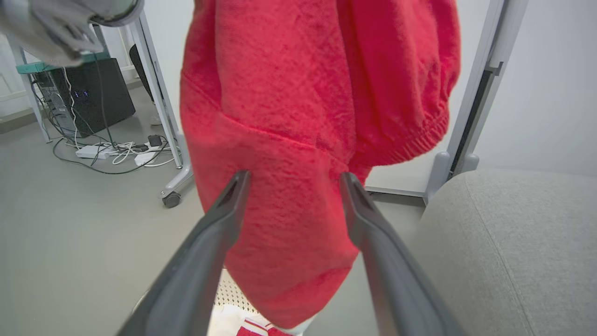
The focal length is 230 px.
In this picture, how far from the camera is the spot at pixel (546, 184)?
Answer: 34.8 centimeters.
depth of the spot at pixel (58, 157)
Answer: 129.4 centimeters.
Distance of the spot at pixel (417, 176) from the lens?
Answer: 74.8 centimeters.
80 centimeters: is the spot at pixel (438, 210) farther than that from the camera? (yes/no)
Answer: No.
Quick check: how far is the spot at pixel (546, 184) from the spot at pixel (417, 176)?
Answer: 40.0 centimeters.
Which object has the greater depth, the spot at pixel (101, 209) or the spot at pixel (178, 16)?
Answer: The spot at pixel (101, 209).
The spot at pixel (167, 247) — depth?
Answer: 71.4 centimeters.
